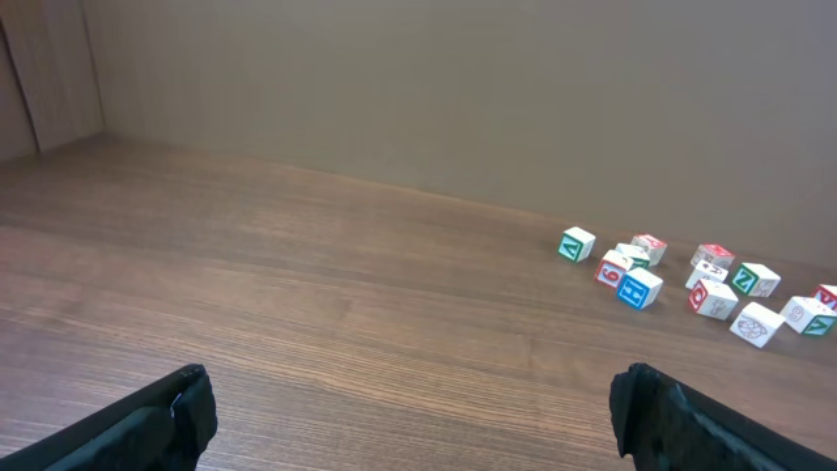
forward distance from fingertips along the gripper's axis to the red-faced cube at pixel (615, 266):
0.339 meters.
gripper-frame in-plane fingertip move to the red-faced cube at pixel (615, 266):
Right: 0.218 meters, down: 0.165 meters.
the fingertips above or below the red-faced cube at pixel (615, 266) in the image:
Below.
